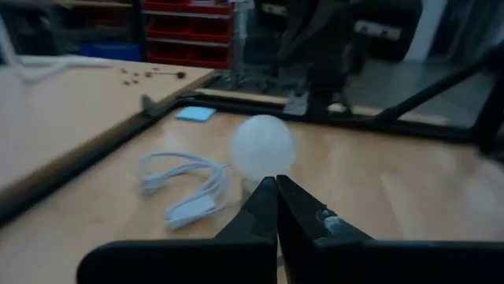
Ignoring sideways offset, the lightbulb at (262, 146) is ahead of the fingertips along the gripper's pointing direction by 0.117 m.
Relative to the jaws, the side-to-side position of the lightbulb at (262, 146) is 0.003 m to the left.
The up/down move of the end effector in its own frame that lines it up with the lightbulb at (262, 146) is 0.024 m down.
